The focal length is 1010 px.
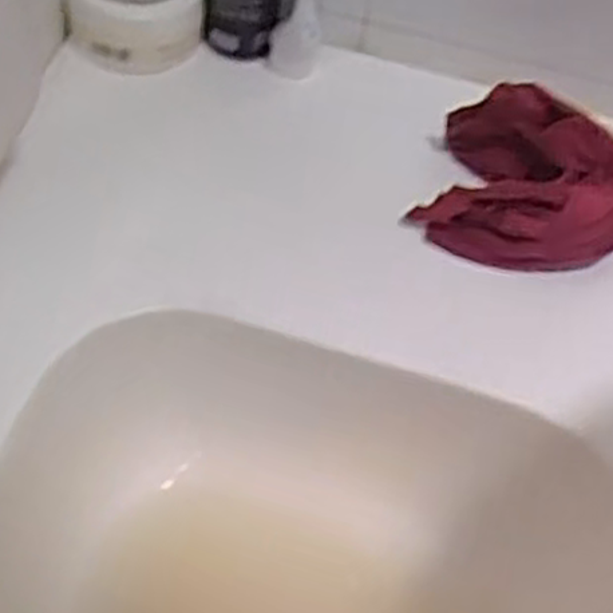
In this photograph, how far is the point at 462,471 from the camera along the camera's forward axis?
0.607 meters

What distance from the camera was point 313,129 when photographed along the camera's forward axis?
69.8cm

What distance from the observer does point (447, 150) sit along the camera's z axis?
68.1 cm

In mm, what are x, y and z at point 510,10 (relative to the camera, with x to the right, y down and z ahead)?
(141, -205, 699)

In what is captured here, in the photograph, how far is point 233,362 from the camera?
585 millimetres

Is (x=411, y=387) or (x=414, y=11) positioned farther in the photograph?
(x=414, y=11)

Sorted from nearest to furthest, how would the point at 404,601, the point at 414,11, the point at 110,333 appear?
1. the point at 110,333
2. the point at 404,601
3. the point at 414,11

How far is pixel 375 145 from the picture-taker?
69.7 centimetres

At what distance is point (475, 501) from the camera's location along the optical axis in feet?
2.015

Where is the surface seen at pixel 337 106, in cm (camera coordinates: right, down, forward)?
(2.2, -14.2, 71.4)

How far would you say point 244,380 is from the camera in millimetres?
592

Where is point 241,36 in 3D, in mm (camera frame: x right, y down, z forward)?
(-45, -189, 699)

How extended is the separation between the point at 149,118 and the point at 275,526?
0.904 ft

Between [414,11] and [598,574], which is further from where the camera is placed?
[414,11]

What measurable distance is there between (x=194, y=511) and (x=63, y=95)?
282mm

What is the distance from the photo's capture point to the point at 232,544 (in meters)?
0.633

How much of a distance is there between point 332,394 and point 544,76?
0.992 feet

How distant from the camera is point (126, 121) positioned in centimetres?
65.2

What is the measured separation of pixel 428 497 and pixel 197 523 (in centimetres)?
14.4

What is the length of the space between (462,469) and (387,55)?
317mm

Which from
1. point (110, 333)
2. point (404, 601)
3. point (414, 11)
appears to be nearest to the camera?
point (110, 333)

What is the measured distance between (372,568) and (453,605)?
54 mm

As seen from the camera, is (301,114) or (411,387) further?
(301,114)
